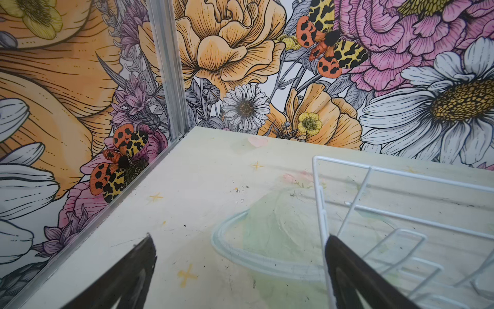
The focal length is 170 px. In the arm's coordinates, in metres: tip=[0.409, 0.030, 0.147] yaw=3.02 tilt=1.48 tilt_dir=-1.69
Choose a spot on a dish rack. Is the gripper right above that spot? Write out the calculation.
Dish rack: at (428, 300)
Spot straight below the gripper: below the image
Gap right in the image ≈ 0.213 m
Gap up in the image ≈ 0.025 m
Image right, in the arm's axes = (cos(yaw), sin(yaw)) = (cos(3.02), sin(3.02)) = (-0.993, 0.121)
Image up, in the arm's axes = (-sin(yaw), cos(yaw)) = (-0.121, -0.993)
Move = gap right × image right + gap up × image up = 0.213 × (-0.993, 0.121) + 0.025 × (-0.121, -0.993) = (-0.215, 0.001) m
Target = tip + move = (0.409, 0.030) + (-0.215, 0.001) = (0.194, 0.031) m
Distance to move = √((-0.215)² + 0.001²) = 0.215 m
Lined up (within 0.02 m)? 0.215 ≥ 0.02, so no
